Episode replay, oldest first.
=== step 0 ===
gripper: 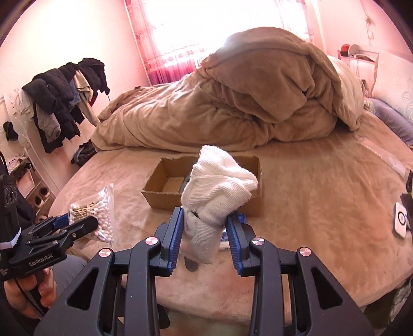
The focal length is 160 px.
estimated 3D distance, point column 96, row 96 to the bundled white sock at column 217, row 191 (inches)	80
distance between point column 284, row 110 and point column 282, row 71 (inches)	5
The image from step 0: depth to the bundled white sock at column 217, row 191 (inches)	4
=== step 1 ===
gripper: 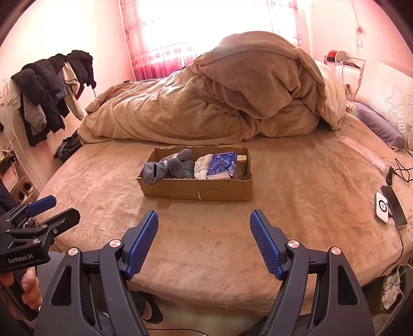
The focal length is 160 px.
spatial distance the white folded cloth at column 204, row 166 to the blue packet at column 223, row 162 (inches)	2
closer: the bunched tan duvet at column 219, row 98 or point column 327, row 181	point column 327, row 181
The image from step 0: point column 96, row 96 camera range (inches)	56
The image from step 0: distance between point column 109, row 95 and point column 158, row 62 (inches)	46
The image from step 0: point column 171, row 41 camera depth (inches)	82
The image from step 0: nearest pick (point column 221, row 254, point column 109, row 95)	point column 221, row 254
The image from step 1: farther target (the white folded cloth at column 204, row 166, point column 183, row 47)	point column 183, row 47
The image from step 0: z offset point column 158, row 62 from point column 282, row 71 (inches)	83
